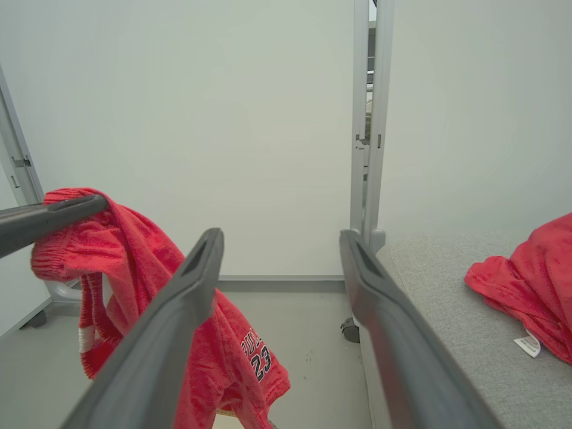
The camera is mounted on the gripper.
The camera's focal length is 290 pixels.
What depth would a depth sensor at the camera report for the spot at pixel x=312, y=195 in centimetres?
83.0

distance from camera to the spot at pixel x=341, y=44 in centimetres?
69.0

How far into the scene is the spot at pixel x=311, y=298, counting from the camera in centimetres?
93.5

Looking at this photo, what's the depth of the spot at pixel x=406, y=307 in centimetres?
7.7

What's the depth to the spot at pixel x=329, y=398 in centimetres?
62.7

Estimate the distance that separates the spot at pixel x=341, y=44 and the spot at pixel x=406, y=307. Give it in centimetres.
75.2

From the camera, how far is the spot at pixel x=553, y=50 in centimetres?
65.8

